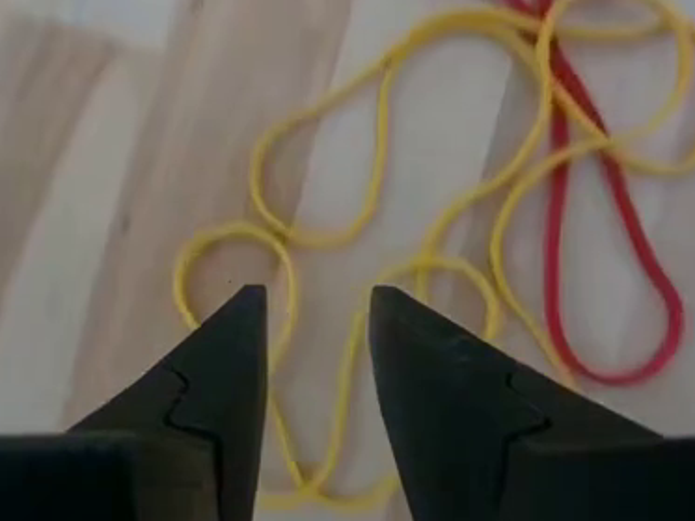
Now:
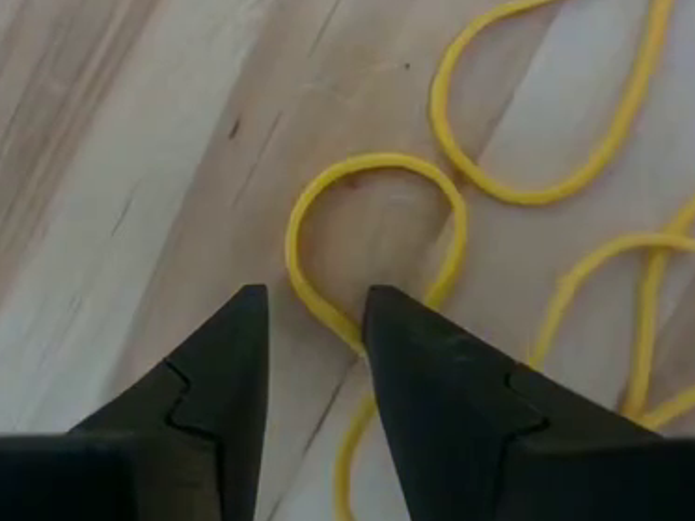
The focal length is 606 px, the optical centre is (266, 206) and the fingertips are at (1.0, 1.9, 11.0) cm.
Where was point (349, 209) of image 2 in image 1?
[211, 267]
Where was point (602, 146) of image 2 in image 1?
[367, 202]
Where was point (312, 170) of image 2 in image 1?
[182, 245]
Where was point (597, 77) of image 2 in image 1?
[354, 158]
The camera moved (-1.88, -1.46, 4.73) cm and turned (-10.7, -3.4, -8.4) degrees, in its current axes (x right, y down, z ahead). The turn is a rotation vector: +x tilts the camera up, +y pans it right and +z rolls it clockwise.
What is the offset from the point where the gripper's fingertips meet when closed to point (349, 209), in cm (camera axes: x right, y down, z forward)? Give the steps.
Match in image 1: (211, 267)
Lens distortion: small
With the camera's turn undone = (211, 267) rotated by (10.7, 3.4, 8.4) degrees = (247, 148)
Parallax in x = 247 − 349 = -102 px
Pixels from centre = 247 − 266 = -19 px
Depth = (focal length × move right − pixels from centre × move ahead) / parallax = (606 × (-1.88) − (-19) × 4.73) / (-102) = (-1139.28 − (-89.87)) / (-102) = -1049.41 / (-102) = 10.3 cm
Right of the camera = (x − centre x) × depth / focal length = (349 − 266) × 10.3 / 606 = 1.4 cm
Down from the camera = (y − centre y) × depth / focal length = (209 − 206) × 10.3 / 606 = 0.1 cm
Offset = (right, down, depth) − fingertips = (1.4, 0.1, 10.3) − (1.0, 1.9, 11.0) = (0.4, -1.8, -0.7) cm
Between the fingers? no
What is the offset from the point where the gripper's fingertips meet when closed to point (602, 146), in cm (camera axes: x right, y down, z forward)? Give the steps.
Match in image 1: (367, 202)
Lens distortion: small
With the camera's turn undone = (367, 202) rotated by (10.7, 3.4, 8.4) degrees = (414, 105)
Parallax in x = 414 − 602 = -188 px
Pixels from centre = 414 − 266 = 148 px
Depth = (focal length × move right − pixels from centre × move ahead) / parallax = (606 × (-1.88) − 148 × 4.73) / (-188) = (-1139.28 − 700.04) / (-188) = -1839.32 / (-188) = 9.8 cm
Right of the camera = (x − centre x) × depth / focal length = (602 − 266) × 9.8 / 606 = 5.4 cm
Down from the camera = (y − centre y) × depth / focal length = (146 − 206) × 9.8 / 606 = -1.0 cm
Offset = (right, down, depth) − fingertips = (5.4, -1.0, 9.8) − (1.0, 1.9, 11.0) = (4.4, -2.9, -1.2) cm
Between the fingers? no
